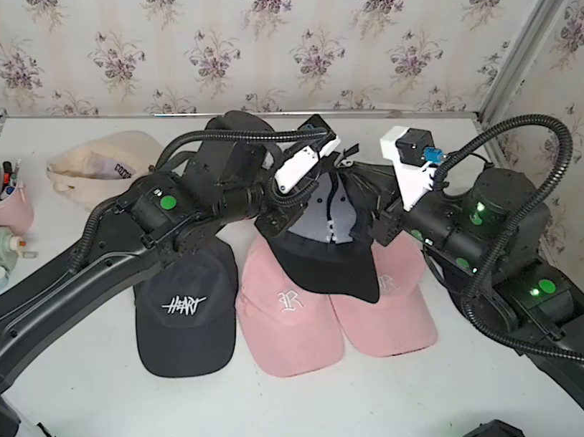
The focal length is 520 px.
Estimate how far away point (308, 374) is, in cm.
82.5
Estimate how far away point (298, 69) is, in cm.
120.1
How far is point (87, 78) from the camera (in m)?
1.194
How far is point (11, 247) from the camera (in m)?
0.943
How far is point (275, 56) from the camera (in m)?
1.170
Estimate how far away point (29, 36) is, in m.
1.118
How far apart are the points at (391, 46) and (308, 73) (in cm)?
18.9
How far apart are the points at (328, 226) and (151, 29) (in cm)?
58.3
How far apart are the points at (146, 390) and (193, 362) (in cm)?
8.6
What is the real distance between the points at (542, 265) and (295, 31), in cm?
73.1
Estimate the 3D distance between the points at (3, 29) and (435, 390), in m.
1.061
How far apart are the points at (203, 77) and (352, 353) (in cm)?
66.9
